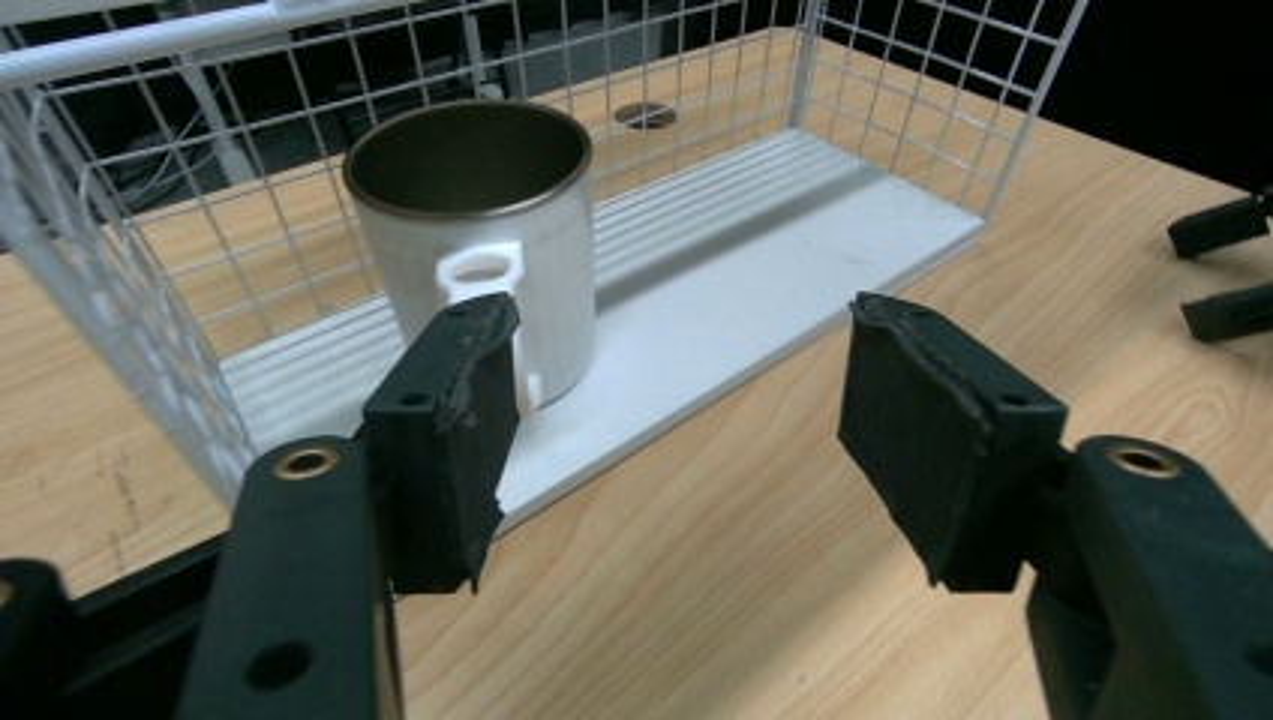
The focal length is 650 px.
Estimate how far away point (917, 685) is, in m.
0.21
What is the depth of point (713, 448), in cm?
28.1
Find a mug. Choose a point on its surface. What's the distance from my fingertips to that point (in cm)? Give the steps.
Where the fingertips would meet: pixel (694, 372), depth ≈ 11.2 cm
Mug: pixel (466, 172), depth ≈ 26.7 cm
Forward = object depth − fingertip depth = 26.7 − 11.2 = 15.5 cm
Right of the fingertips ≈ -8.0 cm
Down from the fingertips ≈ -7.9 cm
Total distance = √(forward² + right² + down²) = √(15.5² + (-8.0)² + (-7.9)²) = 19.1 cm
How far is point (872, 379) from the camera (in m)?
0.10
